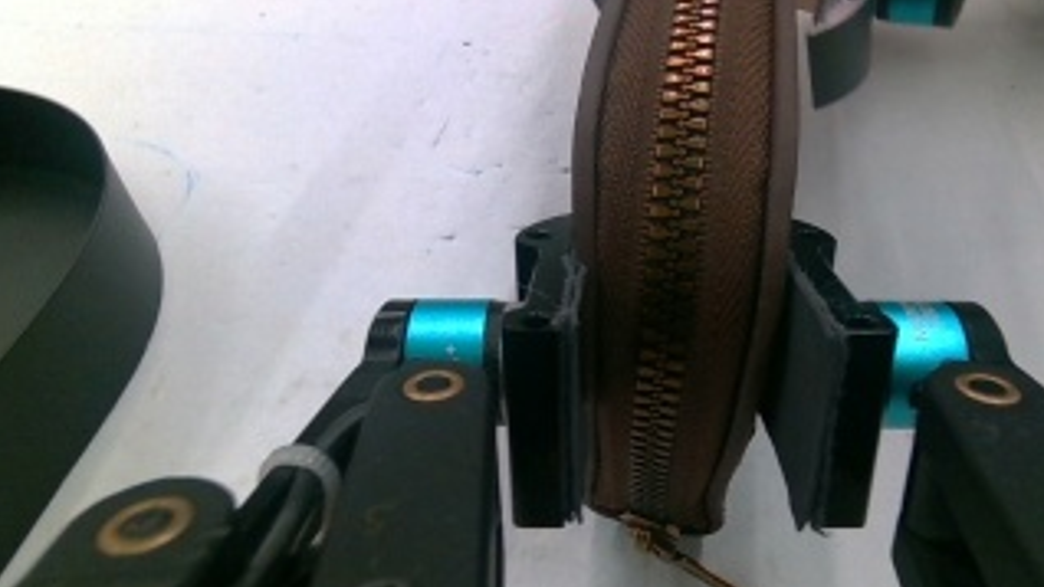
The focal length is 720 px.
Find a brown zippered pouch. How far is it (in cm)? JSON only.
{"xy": [687, 90], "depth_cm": 8.5}
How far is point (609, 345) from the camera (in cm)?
9.2
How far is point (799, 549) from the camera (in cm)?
13.3
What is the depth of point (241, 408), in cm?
15.3
